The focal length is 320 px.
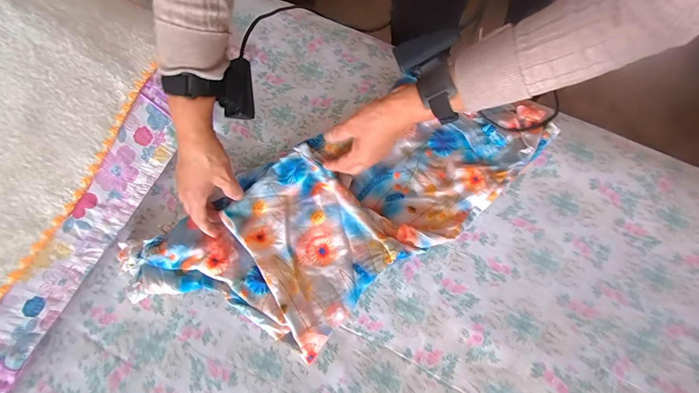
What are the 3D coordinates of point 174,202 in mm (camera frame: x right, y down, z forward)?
(-273, 9, 504)

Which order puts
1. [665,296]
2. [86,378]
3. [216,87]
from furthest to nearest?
[665,296]
[86,378]
[216,87]

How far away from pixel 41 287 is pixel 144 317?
0.415 feet

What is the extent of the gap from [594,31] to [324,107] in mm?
378

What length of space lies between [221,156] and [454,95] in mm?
274

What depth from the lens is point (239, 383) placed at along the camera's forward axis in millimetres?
422

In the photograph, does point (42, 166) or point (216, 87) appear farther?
point (42, 166)

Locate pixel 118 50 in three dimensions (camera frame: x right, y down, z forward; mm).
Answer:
(-340, -214, 476)

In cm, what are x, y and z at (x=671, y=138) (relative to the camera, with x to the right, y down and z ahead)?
(115.2, -20.7, 115.9)

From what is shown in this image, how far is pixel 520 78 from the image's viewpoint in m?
0.299

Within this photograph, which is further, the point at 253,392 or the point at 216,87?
the point at 253,392

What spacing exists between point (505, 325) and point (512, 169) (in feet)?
0.747

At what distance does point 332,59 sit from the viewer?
1.880ft

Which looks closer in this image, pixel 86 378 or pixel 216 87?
pixel 216 87

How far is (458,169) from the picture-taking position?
502 millimetres

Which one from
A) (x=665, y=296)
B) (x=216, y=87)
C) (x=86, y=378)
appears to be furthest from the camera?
(x=665, y=296)

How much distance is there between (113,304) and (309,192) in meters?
0.314

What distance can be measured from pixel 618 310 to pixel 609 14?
40.6cm

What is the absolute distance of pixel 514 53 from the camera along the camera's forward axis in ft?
0.966

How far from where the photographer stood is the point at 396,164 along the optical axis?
49.9cm

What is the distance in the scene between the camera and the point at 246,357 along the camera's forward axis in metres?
0.433

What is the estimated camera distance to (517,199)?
0.504m

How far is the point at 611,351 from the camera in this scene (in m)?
0.441
